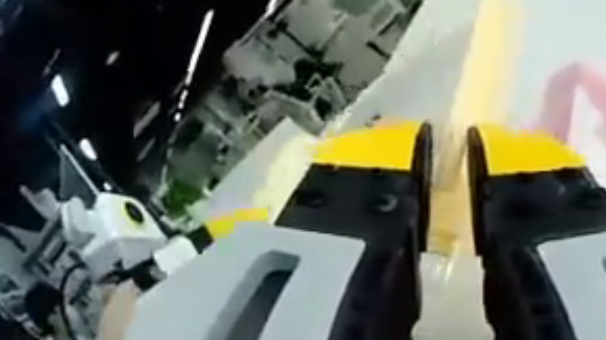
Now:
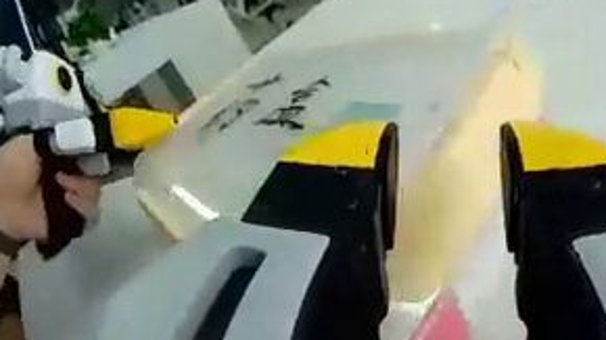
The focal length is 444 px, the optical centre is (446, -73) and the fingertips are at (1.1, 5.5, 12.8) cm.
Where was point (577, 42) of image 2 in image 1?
[601, 17]
